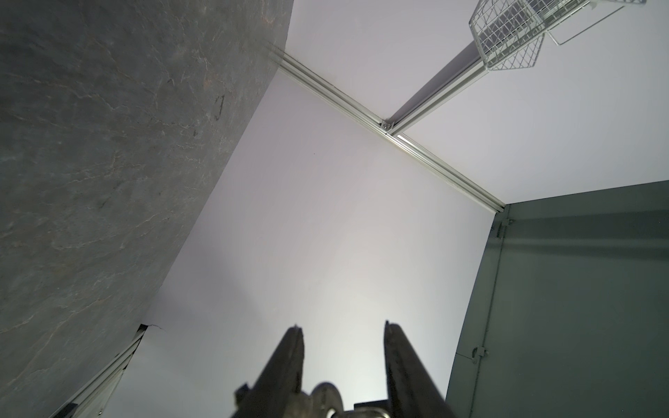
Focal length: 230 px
In camera coordinates, the point at <389, 190> has a depth of 79 cm.
As the crow flies, the point at <234, 349> to the point at <389, 190> is 62 cm.
The Euclidean distance from the point at <272, 31> to the point at <132, 90> measures 35 cm.
The camera is separated from the point at <234, 349> by 59 cm.
